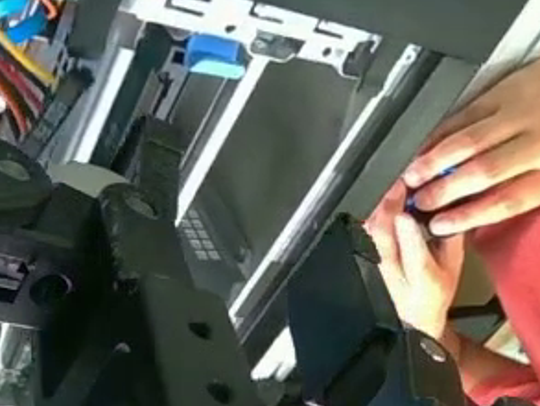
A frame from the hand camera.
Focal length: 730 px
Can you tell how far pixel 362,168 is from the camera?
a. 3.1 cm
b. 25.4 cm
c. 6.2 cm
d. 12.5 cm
b

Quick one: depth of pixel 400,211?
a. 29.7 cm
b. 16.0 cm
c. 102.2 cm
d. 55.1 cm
d

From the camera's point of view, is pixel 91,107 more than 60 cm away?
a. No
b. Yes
a

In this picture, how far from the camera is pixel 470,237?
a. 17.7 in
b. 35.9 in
b

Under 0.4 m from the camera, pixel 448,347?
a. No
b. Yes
a

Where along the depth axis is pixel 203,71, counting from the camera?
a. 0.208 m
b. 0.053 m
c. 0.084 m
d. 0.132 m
a

